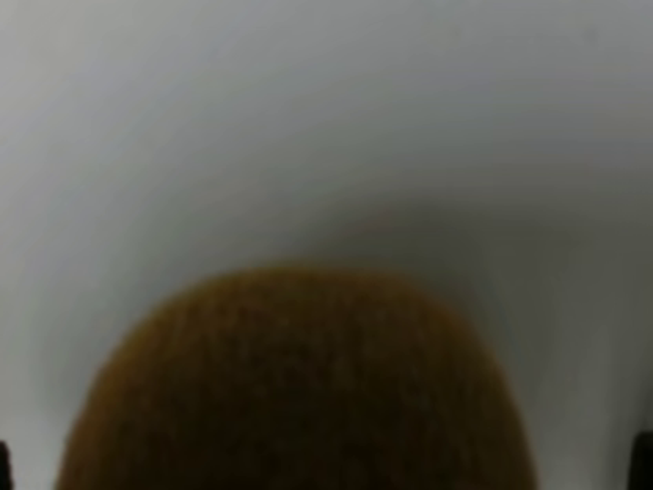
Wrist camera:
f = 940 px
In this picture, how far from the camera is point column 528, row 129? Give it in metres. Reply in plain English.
From the viewpoint of this photo, point column 528, row 129 is 0.131 m away.
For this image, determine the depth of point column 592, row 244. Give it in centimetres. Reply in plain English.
In camera coordinates, point column 592, row 244 has a depth of 13.7 cm.
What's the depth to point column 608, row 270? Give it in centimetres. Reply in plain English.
The distance between the lens and point column 608, row 270 is 13.9 cm.
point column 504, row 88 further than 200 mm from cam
nope
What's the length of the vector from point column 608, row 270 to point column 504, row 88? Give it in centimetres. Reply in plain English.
Point column 504, row 88 lies at a distance from point column 608, row 270 of about 3.1 cm.
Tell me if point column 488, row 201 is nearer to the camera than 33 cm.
yep
